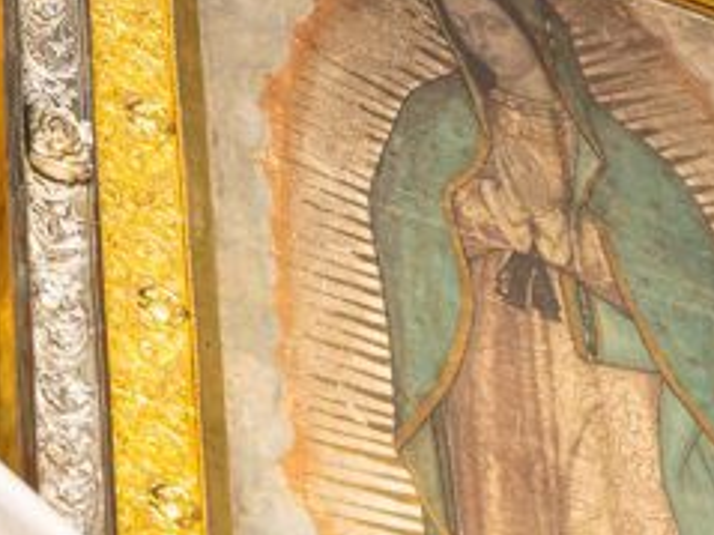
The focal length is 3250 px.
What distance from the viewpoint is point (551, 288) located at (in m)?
3.99

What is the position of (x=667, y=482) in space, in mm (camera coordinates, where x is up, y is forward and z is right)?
(-259, 3901, 374)

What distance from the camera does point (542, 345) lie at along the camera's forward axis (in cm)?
392

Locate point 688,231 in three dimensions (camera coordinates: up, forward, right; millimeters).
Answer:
(46, 4202, 430)

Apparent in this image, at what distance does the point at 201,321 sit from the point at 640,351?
0.65 m

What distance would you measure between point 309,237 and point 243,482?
0.38 metres

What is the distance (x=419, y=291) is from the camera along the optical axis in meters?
3.87

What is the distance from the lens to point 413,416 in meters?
3.75

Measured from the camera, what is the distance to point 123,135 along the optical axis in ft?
12.2

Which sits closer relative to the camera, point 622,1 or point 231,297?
point 231,297

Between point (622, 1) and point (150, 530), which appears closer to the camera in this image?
point (150, 530)

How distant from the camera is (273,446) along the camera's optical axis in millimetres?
3612

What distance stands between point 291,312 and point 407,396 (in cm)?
17

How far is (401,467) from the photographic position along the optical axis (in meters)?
3.70

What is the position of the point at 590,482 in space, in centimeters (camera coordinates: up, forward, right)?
(-25, 383, 28)

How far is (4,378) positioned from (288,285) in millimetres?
413

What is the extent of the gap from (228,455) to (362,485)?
17 cm

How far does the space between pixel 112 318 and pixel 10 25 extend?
0.39 meters

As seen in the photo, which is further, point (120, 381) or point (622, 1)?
point (622, 1)

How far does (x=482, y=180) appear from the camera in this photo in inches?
159

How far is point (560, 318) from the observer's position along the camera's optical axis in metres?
3.97
